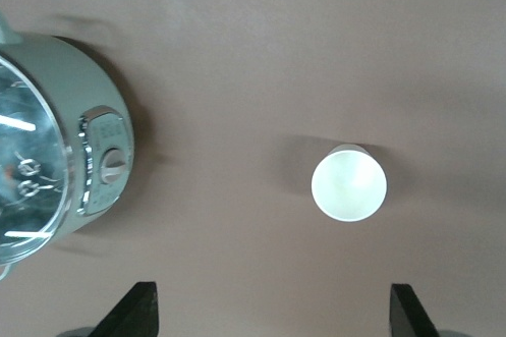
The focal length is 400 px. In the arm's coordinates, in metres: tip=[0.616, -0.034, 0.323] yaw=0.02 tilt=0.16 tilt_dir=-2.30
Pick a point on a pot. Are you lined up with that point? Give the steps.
Pot: pixel (31, 167)
Going straight down, the gripper lands at: (320, 150)
Error right in the image ≈ -0.338 m
Error up in the image ≈ -0.007 m
Image right, in the arm's axes = (cos(yaw), sin(yaw)) = (cos(0.02), sin(0.02)) = (1.000, 0.020)
Image up, in the arm's axes = (-sin(yaw), cos(yaw)) = (-0.020, 1.000)
Move = error right × image right + error up × image up = -0.338 × (1.000, 0.020) + (-0.007) × (-0.020, 1.000) = (-0.338, -0.014) m
Goal = tip + move = (0.616, -0.034) + (-0.338, -0.014) = (0.278, -0.048) m
Distance to move = √((-0.338)² + (-0.014)²) = 0.338 m
Lined up (within 0.02 m)? 0.338 ≥ 0.02, so no
